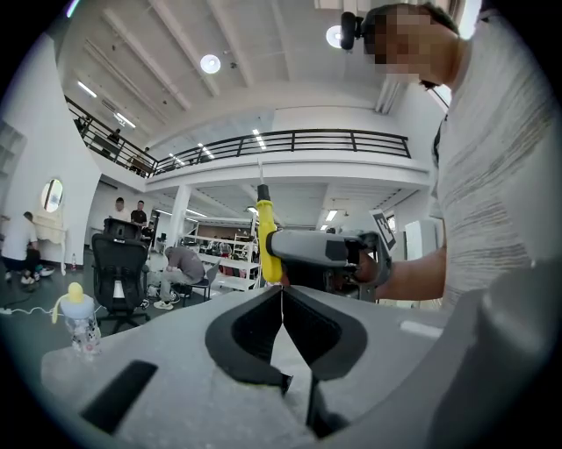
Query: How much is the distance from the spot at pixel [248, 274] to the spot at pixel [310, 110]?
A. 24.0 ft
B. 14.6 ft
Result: B
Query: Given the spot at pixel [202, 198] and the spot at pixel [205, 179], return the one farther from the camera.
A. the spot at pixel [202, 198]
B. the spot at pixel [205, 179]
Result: A
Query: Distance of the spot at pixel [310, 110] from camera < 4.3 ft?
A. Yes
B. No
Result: B
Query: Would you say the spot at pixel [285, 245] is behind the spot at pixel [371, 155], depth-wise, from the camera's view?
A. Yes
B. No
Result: B
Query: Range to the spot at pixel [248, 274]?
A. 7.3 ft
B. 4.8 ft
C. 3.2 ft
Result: A
